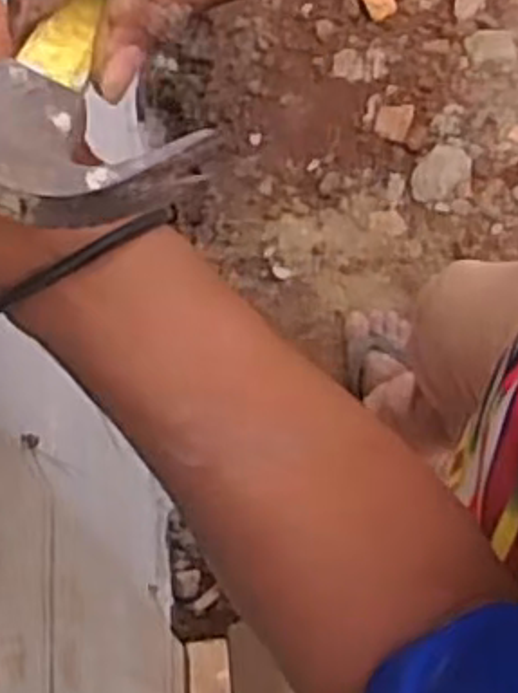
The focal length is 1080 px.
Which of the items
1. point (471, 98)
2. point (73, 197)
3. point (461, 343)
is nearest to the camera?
point (73, 197)

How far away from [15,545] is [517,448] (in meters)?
0.29

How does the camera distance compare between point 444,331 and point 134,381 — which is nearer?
point 134,381

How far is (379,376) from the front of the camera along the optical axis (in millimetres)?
1323

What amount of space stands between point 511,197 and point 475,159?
0.07 m

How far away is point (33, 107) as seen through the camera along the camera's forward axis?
12.59 inches

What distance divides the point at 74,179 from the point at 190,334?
0.08 metres

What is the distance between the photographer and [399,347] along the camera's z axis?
53.04 inches

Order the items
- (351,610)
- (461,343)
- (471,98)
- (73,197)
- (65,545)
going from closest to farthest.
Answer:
(73,197) < (351,610) < (65,545) < (461,343) < (471,98)

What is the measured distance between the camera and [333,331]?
140.9 centimetres

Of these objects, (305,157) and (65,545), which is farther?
(305,157)

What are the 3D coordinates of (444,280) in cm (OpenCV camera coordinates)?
(15.7, -5.5, 91.6)

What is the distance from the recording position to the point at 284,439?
0.37m

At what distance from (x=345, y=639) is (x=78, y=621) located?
1.260ft

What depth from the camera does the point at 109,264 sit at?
0.37 meters

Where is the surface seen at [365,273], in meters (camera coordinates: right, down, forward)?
(0.140, -0.095, 1.429)

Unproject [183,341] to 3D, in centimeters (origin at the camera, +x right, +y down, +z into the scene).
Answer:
(-2.6, -0.1, 37.0)

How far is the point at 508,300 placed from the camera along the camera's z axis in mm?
820

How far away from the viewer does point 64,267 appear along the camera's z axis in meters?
0.36

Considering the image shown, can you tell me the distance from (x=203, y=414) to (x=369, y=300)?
1.05 m

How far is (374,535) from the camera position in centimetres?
38.0

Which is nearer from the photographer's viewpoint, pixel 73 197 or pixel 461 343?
pixel 73 197

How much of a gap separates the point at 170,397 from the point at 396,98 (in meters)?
1.20
